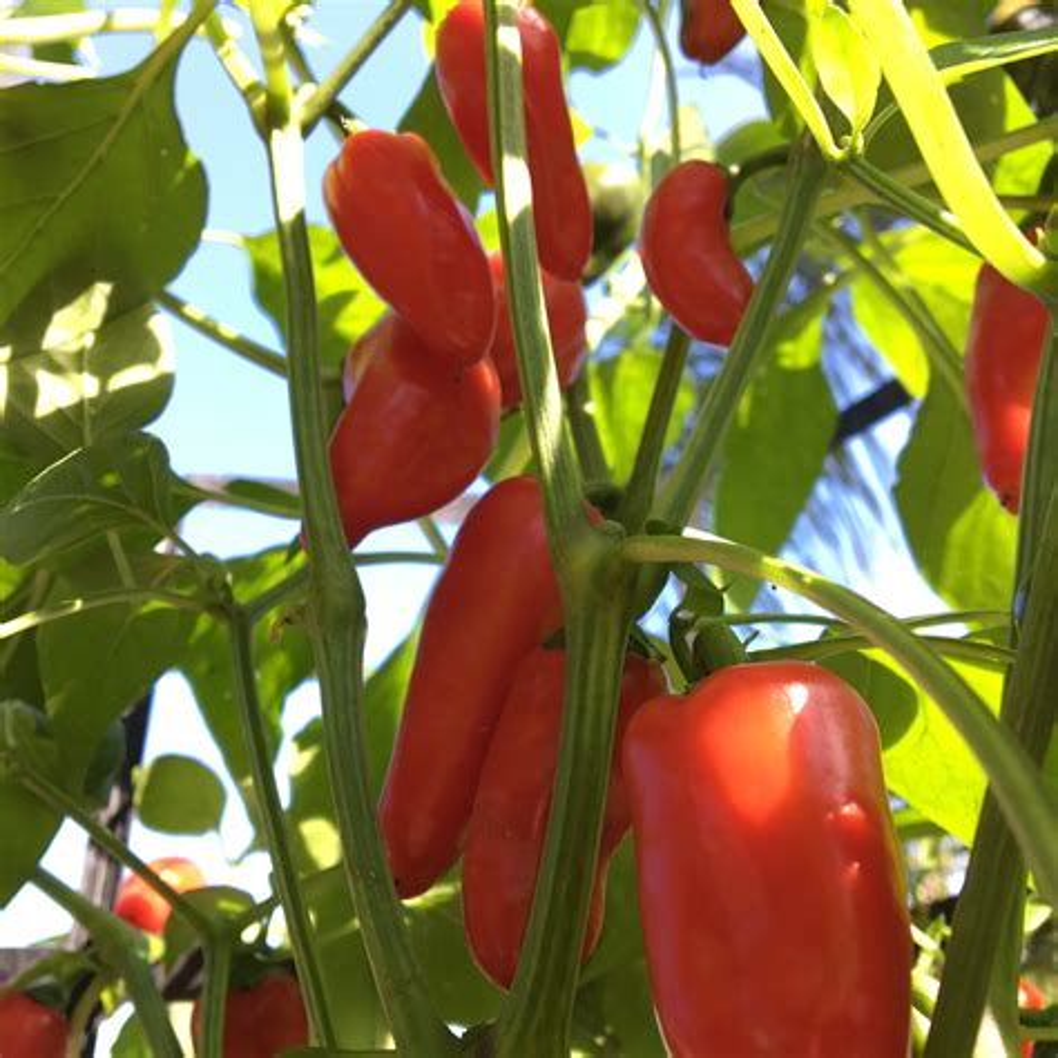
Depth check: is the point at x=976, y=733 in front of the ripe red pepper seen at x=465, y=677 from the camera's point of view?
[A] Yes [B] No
[A] Yes
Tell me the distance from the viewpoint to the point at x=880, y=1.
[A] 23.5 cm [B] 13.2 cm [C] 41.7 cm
[C] 41.7 cm
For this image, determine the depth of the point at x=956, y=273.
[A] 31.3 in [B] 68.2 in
[A] 31.3 in
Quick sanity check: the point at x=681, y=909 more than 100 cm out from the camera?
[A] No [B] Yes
[A] No
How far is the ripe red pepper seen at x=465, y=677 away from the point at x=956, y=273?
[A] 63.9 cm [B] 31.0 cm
[B] 31.0 cm
